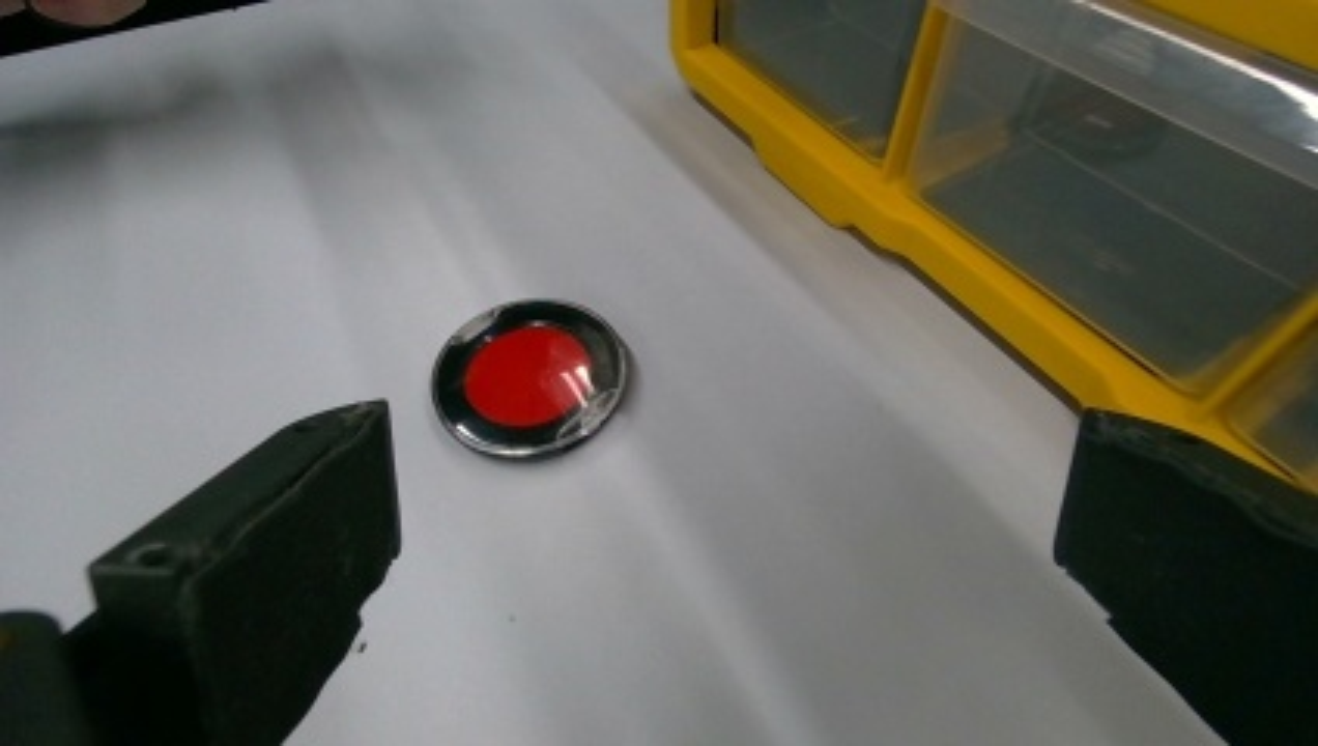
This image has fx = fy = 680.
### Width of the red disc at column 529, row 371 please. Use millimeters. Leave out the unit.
40

